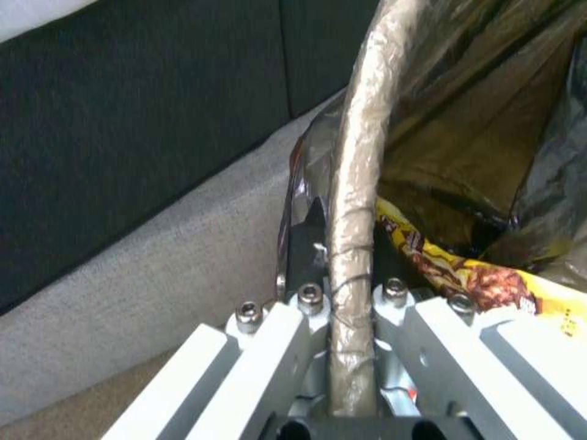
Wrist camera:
Is the camera closer to the surface at 198,254 than to the surface at 16,241?
Answer: No.
Which is the far one, the surface at 361,236 or the surface at 226,132?
Answer: surface at 226,132
Is the surface at 187,130 set back farther from the camera than the surface at 158,54?
Answer: Yes.
How far back from the lens is the surface at 30,159, in inches? Just the number.
Answer: 8
how far is the surface at 158,54 from the surface at 187,130 in real life
I need it in inches. Just the number.
Answer: 2
How far is the surface at 198,254 to the surface at 16,241, in inches? Just the number.
Answer: 6
